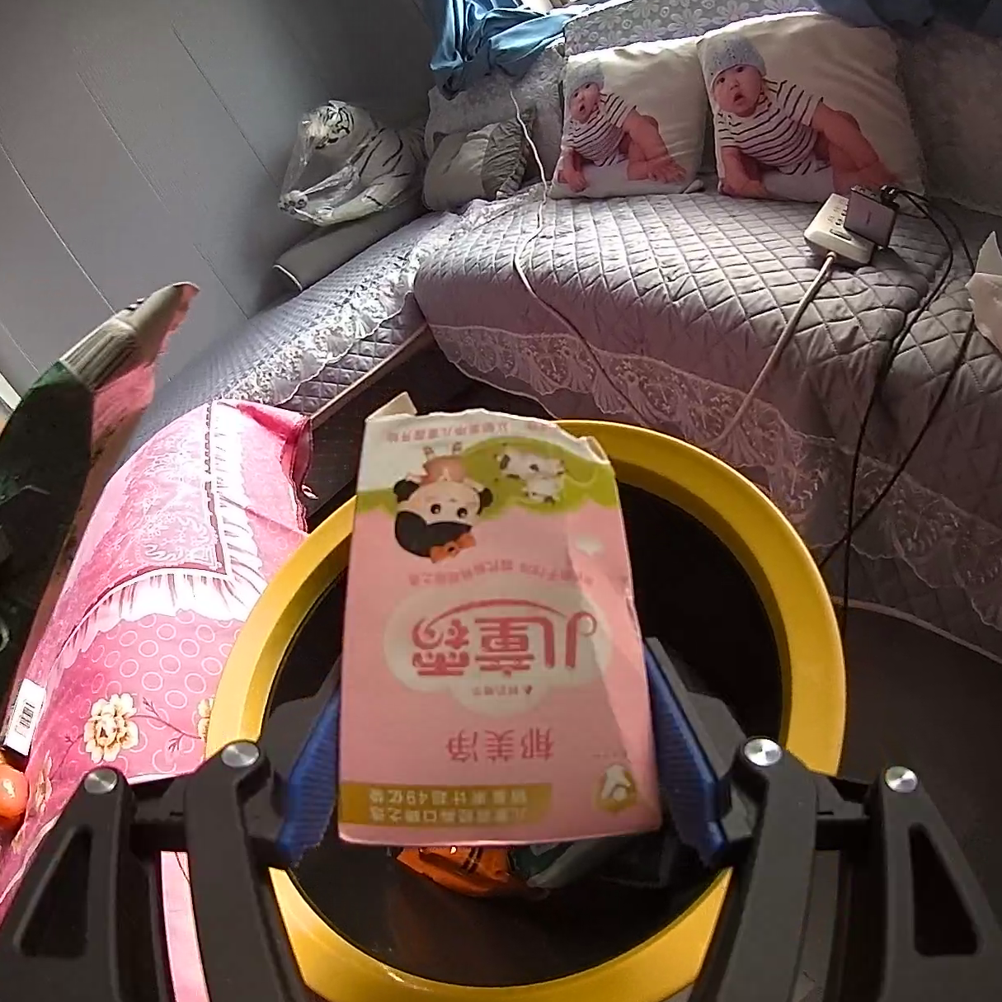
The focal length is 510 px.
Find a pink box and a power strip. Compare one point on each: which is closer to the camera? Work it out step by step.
Pink box: pixel (492, 705), depth ≈ 9.3 cm
Power strip: pixel (827, 232), depth ≈ 40.5 cm
Depths: 9.3 < 40.5
Answer: pink box
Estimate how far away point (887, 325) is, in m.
0.332
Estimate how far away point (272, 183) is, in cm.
149.9
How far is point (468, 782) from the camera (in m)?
0.087
